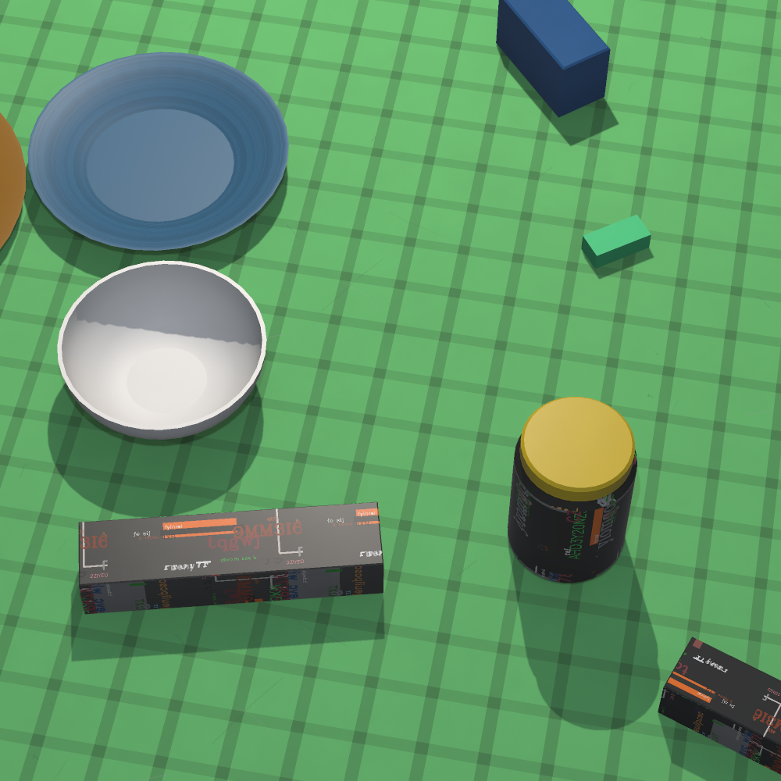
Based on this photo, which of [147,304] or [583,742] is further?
[147,304]

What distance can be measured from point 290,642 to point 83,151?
1.460 feet

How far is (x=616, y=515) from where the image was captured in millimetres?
1453

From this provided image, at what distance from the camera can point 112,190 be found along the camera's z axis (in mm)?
1693

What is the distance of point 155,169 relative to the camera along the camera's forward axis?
170.5cm

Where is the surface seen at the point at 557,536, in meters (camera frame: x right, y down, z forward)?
(0.106, 0.093, 1.457)

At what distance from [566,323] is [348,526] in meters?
0.250

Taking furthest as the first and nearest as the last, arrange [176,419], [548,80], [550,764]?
1. [548,80]
2. [176,419]
3. [550,764]

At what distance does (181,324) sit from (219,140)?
17.7 cm

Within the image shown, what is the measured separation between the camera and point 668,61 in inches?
69.92

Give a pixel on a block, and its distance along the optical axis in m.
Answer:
(615,241), 1.654 m

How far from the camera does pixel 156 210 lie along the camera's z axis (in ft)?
5.520

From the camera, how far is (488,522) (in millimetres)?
1536

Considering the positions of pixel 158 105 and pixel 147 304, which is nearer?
pixel 147 304

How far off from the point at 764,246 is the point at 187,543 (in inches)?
19.44

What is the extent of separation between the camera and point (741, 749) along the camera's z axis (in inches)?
56.43

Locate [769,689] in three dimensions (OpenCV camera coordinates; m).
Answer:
(0.237, 0.187, 1.425)

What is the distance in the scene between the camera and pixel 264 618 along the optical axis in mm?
1493
